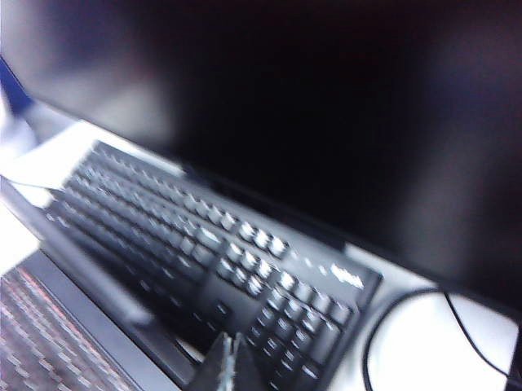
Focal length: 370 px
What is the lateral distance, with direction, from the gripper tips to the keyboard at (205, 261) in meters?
left 0.062 metres

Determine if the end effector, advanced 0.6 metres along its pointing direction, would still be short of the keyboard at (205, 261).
no

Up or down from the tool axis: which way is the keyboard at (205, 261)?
down

